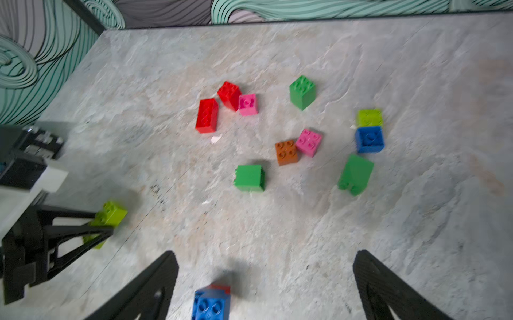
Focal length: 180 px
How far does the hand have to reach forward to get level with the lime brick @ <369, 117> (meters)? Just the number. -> 0.225
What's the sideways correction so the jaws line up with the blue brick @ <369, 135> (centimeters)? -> right 16.4
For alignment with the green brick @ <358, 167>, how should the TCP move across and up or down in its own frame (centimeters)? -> right 13.3 / down 3.4
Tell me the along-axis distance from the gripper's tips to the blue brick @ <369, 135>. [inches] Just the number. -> 7.9
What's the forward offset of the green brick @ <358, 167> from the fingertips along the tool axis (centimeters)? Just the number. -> 15.7
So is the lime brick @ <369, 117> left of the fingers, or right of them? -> right
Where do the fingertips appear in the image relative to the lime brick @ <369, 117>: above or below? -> below
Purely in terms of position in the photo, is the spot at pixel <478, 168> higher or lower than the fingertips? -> higher
